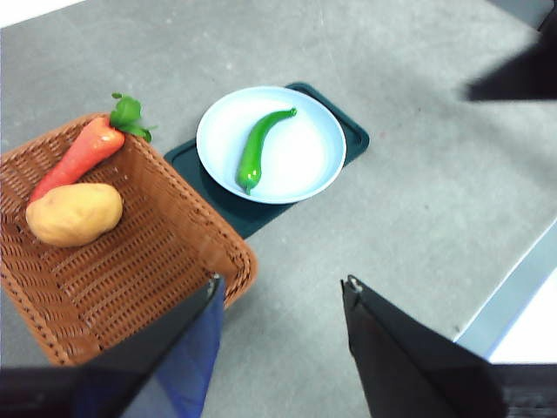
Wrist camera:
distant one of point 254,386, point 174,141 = Point 174,141
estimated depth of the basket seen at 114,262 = 43.7 centimeters
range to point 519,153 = 59.8 centimeters
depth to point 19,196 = 45.4 centimeters
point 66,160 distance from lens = 44.1 centimeters
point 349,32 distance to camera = 71.0 centimeters
